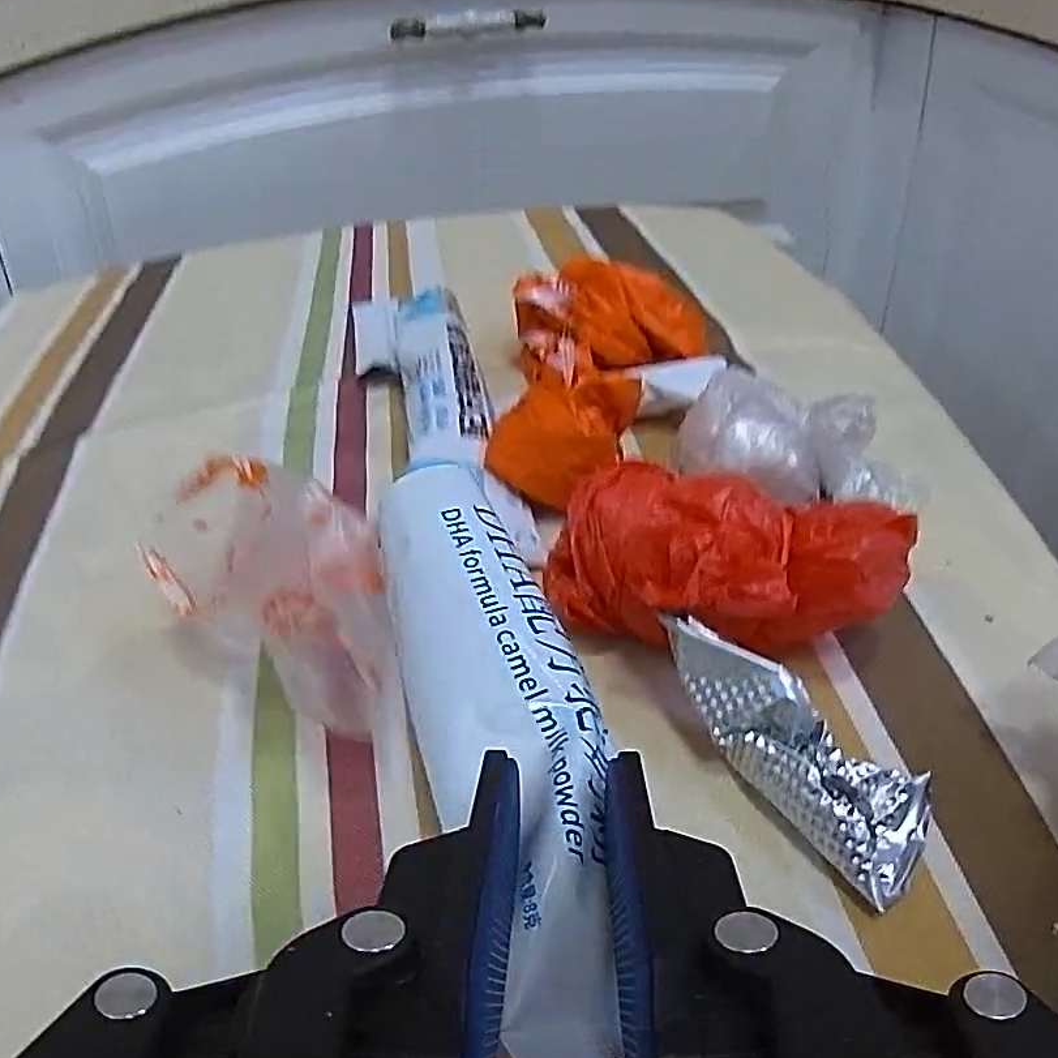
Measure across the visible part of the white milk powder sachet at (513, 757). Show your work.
Actual span: about 3.3 cm
Edges: (429, 782), (608, 731)
Apparent span = sqrt((608 - 429)^2 + (782 - 731)^2) = 186 px
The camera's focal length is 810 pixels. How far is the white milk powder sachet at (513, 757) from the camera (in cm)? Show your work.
Distance from the camera = focal length * actual span / apparent span = 810 * 3.3 / 186 = 14.4 cm
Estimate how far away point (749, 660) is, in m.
0.175
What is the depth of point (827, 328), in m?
0.360
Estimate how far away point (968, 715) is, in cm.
19.8
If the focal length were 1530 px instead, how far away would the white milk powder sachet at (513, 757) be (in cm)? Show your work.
Distance from the camera = focal length * actual span / apparent span = 1530 * 3.3 / 186 = 27.1 cm
